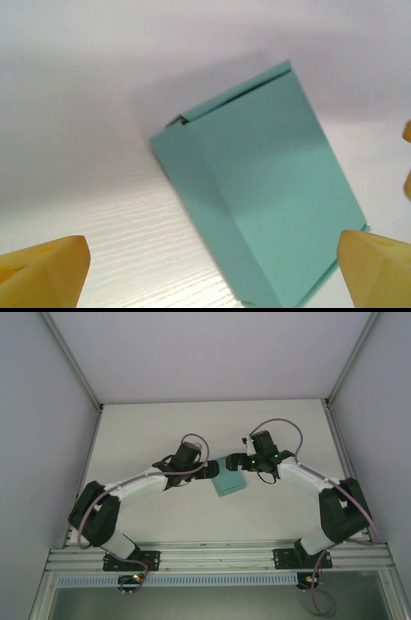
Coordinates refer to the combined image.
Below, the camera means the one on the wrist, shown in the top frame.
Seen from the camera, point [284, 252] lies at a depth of 160 millimetres.
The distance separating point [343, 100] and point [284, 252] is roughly 197 millimetres.
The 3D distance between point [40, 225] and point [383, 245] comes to 167 millimetres.
